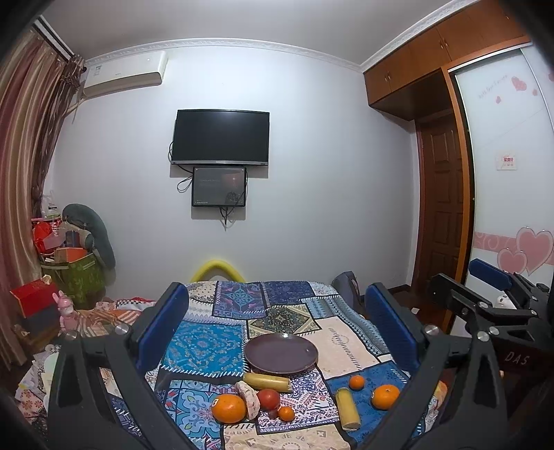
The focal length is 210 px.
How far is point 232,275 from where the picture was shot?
158.2 centimetres

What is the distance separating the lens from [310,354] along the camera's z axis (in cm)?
48.5

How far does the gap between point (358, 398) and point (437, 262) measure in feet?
6.709

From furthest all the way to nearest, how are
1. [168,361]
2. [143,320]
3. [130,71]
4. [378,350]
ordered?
[130,71]
[378,350]
[168,361]
[143,320]

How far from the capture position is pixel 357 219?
184.9 centimetres

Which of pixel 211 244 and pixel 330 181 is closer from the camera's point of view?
pixel 211 244

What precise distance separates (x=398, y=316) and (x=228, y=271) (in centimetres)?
158.0

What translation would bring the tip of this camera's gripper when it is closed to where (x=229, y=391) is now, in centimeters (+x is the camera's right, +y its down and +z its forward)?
(-10.4, 32.8, 21.5)

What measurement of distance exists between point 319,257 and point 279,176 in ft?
2.493

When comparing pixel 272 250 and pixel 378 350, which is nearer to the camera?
pixel 378 350

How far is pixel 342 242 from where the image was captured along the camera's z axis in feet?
6.002

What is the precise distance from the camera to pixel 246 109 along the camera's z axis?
5.001 feet

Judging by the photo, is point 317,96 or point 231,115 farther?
point 317,96

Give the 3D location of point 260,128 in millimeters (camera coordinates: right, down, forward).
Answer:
(-128, -723, 1505)

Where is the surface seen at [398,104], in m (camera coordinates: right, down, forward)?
(1.198, -1.181, 1.630)

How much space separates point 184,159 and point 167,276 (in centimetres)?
89.6

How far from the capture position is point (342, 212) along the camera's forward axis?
1803 millimetres

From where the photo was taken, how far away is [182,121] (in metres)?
1.348

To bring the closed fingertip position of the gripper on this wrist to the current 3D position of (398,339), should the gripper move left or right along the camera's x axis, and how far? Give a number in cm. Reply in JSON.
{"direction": "right", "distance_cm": 5.6}

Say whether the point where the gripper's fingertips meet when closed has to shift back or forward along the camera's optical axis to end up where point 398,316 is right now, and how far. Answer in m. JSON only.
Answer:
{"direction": "back", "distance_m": 0.048}

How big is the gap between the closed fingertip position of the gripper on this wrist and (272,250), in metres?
1.555

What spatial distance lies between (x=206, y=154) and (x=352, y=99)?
1.490 meters

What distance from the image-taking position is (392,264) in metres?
2.032

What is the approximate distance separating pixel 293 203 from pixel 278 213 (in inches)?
5.78

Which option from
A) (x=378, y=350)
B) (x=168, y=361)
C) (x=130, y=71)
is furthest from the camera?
(x=130, y=71)

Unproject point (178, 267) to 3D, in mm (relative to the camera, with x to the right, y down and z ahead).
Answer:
(-762, 337, 1493)

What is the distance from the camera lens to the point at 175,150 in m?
1.357
